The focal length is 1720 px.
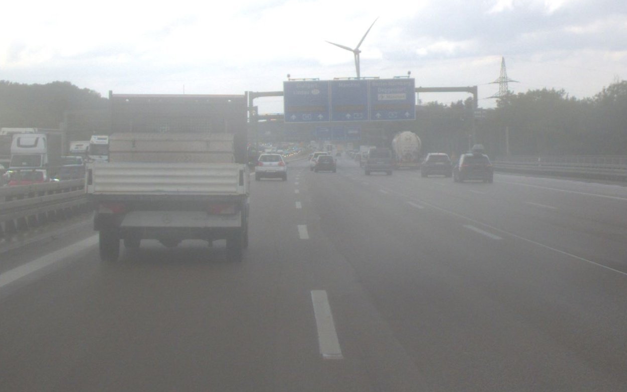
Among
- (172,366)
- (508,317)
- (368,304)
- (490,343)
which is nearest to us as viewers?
(172,366)

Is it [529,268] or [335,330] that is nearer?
[335,330]

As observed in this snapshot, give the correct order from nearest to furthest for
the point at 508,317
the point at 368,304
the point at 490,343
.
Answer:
the point at 490,343, the point at 508,317, the point at 368,304

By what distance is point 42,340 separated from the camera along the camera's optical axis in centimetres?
1353

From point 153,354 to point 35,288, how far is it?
6.05 m

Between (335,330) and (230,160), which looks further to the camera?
(230,160)

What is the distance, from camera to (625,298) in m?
17.3

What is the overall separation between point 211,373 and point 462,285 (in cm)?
775

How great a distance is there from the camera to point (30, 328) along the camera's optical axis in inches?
565

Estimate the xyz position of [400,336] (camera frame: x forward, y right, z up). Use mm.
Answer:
(13688, 693, -1111)

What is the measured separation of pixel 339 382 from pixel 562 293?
7308 mm

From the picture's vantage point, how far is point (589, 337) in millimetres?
13980

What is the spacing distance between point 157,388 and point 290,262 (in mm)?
12173

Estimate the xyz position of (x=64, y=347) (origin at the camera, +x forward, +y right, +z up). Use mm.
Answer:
(13012, -1875, -1133)

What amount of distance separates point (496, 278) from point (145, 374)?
8.70m

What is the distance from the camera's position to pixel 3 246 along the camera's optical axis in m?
24.7

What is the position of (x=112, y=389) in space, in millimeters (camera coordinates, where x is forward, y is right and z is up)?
(10810, -1260, -1200)

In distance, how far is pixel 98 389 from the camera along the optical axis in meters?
10.7

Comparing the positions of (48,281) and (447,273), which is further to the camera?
(447,273)

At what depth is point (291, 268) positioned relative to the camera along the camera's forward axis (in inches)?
853

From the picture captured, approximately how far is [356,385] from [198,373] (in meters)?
1.24

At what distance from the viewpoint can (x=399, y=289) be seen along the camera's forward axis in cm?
1840

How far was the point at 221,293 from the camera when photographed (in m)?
18.0
